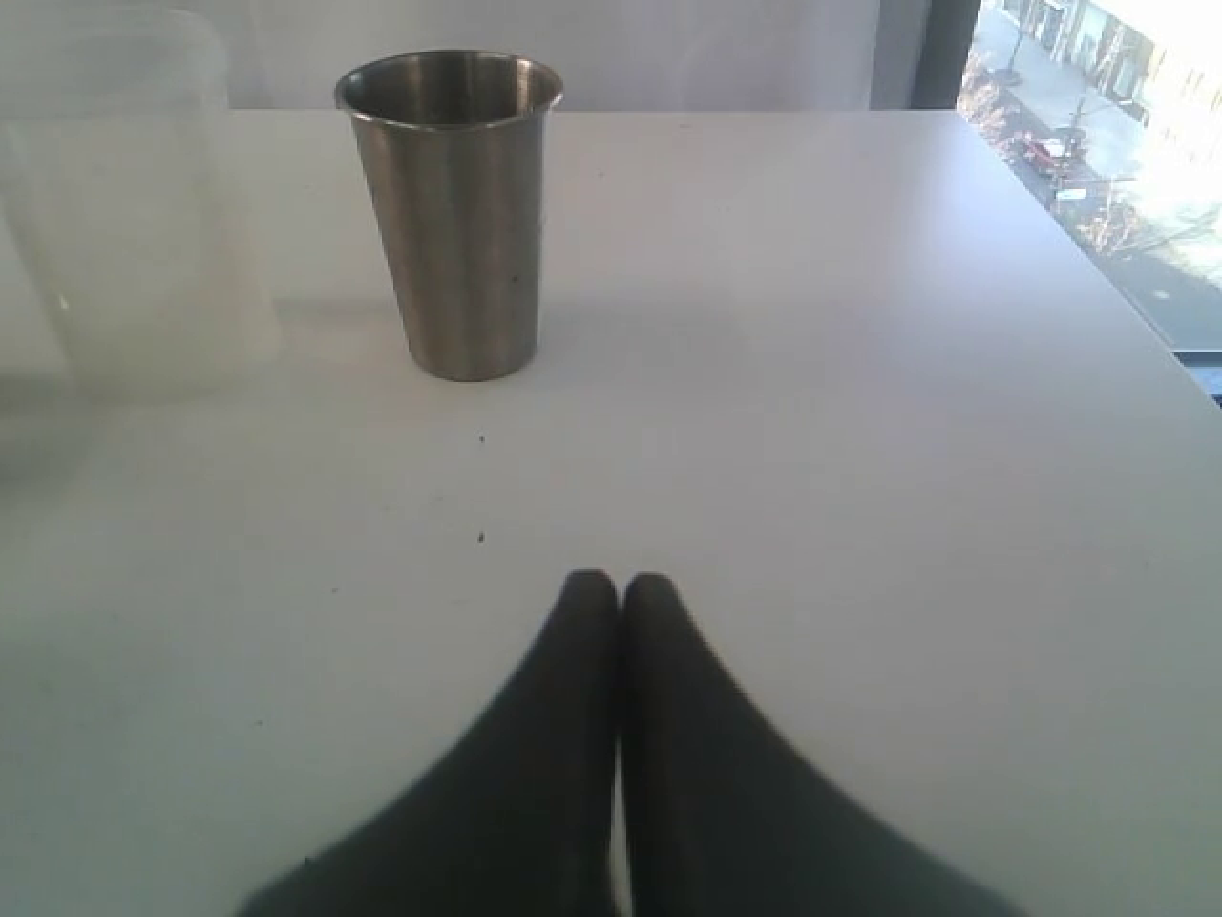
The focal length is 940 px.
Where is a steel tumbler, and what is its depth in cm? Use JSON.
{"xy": [457, 213], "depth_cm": 36.7}
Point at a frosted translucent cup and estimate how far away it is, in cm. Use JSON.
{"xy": [136, 213], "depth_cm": 36.4}
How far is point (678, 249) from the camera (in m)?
0.541
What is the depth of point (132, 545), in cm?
34.6
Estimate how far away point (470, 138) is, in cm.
34.5
